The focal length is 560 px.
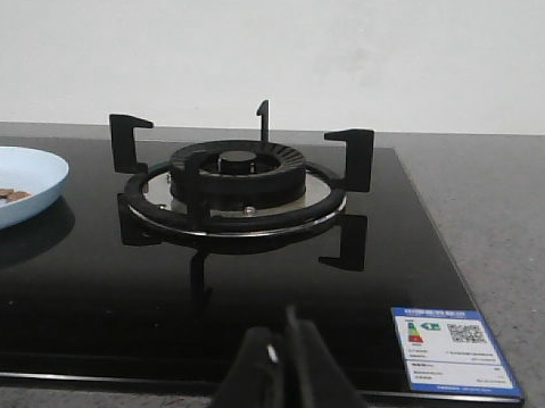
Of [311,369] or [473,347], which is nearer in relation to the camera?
[311,369]

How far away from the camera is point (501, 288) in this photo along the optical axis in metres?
0.34

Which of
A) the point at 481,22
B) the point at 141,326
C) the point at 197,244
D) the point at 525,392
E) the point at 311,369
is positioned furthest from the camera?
the point at 481,22

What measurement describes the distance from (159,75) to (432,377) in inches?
21.76

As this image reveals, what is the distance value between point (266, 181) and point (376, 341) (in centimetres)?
17.2

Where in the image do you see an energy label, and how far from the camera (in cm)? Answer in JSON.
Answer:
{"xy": [454, 351], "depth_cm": 26.3}

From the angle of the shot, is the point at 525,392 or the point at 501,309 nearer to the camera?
the point at 525,392

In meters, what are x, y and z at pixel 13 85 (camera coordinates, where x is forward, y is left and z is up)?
(0.722, 0.330, 0.150)

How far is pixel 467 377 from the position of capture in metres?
0.25

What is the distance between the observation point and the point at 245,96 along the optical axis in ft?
2.30

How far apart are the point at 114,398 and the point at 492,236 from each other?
0.29 m

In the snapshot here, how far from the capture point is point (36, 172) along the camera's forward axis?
48.2cm

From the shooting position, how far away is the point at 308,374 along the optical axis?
0.294 feet

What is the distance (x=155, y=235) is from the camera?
1.264ft

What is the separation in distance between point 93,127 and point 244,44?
0.712 feet

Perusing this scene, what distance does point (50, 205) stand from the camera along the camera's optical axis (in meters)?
0.43

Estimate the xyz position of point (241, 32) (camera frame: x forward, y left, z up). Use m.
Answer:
(0.670, 0.036, 0.203)

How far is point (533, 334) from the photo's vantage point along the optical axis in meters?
0.29
